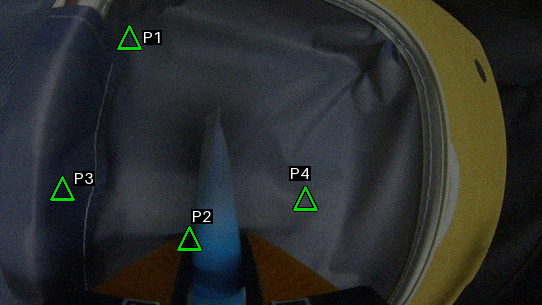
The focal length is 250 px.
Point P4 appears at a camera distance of 0.171 m.
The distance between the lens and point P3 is 0.075 m.
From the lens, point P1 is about 0.118 m away.
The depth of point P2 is 0.130 m.
